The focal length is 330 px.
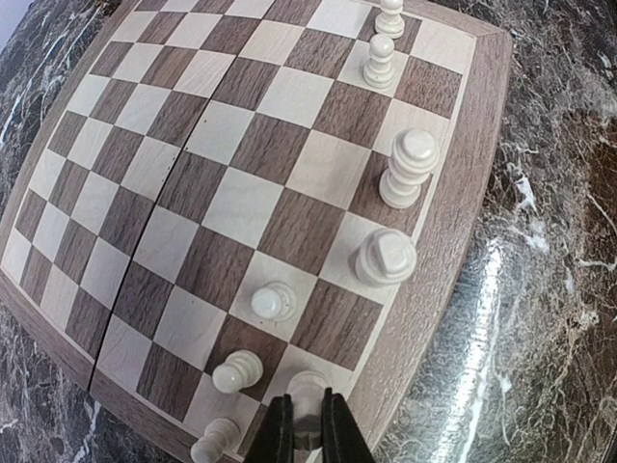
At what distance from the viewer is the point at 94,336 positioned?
0.149 meters

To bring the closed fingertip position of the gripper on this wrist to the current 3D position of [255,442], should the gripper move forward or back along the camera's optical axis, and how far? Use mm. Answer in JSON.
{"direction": "back", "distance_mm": 27}

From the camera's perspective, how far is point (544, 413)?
12.9 centimetres

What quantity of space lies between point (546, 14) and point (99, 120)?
13.13 inches

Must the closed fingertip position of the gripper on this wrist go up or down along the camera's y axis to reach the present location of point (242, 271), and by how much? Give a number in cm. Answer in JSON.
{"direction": "up", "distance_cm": 3.7}

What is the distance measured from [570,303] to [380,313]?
0.116 meters

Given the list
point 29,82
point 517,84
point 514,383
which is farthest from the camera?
point 29,82

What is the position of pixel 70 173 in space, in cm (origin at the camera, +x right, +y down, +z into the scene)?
(-14.4, -3.7, 17.1)

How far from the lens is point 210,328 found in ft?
0.460

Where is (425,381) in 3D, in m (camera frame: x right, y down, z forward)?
(0.062, 0.073, 0.145)

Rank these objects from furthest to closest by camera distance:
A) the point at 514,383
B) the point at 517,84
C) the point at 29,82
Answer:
the point at 29,82, the point at 517,84, the point at 514,383

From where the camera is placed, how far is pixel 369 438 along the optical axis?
0.400ft

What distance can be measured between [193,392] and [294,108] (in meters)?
0.143

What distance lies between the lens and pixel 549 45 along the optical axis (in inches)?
6.46

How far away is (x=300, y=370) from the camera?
0.132m

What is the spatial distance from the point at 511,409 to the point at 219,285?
16.4cm

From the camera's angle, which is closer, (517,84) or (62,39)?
(517,84)

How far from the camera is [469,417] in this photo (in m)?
0.137

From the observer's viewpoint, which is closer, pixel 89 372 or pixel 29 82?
pixel 89 372

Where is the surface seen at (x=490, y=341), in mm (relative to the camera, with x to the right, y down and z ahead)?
(96, 55, 143)

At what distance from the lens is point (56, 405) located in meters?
0.173

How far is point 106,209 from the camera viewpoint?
0.527 feet

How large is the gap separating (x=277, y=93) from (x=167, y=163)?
2.61 inches

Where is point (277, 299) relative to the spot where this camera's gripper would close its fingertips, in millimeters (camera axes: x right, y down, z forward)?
(-10, -31, 20)

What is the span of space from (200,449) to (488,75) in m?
0.220

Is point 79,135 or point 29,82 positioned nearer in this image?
point 79,135

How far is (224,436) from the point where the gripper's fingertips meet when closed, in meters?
0.056
